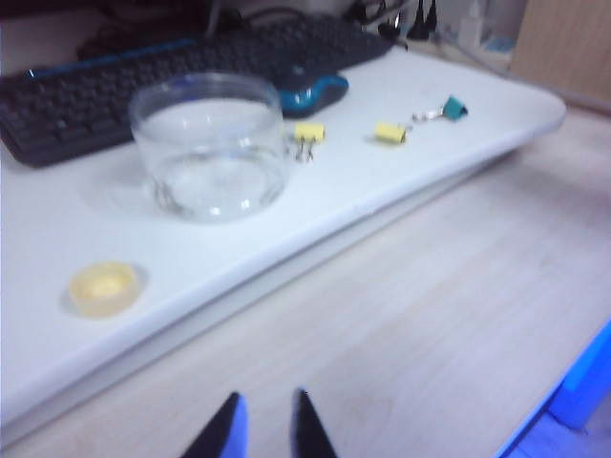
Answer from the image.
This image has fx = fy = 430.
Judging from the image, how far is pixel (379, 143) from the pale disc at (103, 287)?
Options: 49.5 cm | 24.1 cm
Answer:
24.1 cm
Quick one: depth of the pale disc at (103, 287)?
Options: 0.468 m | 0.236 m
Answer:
0.236 m
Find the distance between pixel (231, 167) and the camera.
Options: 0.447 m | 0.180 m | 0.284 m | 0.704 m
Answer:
0.284 m
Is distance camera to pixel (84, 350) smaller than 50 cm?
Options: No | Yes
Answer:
Yes
